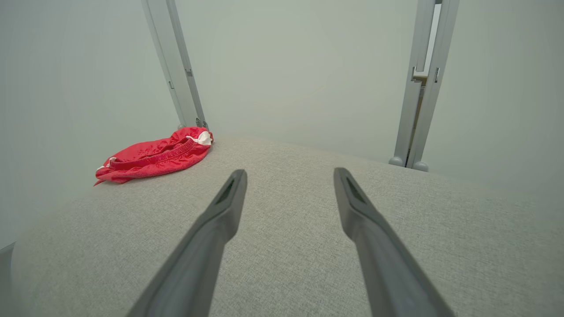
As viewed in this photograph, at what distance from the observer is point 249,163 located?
17.58 inches

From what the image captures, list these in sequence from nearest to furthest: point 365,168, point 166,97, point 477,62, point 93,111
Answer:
1. point 365,168
2. point 477,62
3. point 93,111
4. point 166,97

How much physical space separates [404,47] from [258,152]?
0.462 metres

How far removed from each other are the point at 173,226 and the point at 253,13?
2.505 feet

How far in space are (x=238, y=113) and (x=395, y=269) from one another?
1.025 m

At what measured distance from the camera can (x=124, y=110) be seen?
0.924m

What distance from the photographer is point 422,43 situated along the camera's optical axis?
52.7 centimetres

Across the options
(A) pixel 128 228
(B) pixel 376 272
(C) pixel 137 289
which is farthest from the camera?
(A) pixel 128 228

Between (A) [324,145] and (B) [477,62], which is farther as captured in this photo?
(A) [324,145]

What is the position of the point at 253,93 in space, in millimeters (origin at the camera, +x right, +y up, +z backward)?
(-121, 271, -920)

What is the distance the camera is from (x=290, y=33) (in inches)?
28.10

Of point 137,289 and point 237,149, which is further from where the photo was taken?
point 237,149

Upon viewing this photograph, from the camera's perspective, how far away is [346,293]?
0.666 ft

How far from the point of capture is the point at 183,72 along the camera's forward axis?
3.607 feet

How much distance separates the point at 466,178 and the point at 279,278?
630 millimetres

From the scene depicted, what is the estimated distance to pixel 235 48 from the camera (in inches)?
34.43

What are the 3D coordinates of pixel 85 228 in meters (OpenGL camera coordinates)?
(-0.315, -0.115, -0.338)

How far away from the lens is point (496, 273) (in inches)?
7.95

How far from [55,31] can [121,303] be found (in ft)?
3.192

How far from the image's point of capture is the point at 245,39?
0.829 meters

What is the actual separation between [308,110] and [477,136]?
1.615 ft

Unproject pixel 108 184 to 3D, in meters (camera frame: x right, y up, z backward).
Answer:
(-0.368, -0.058, -0.451)
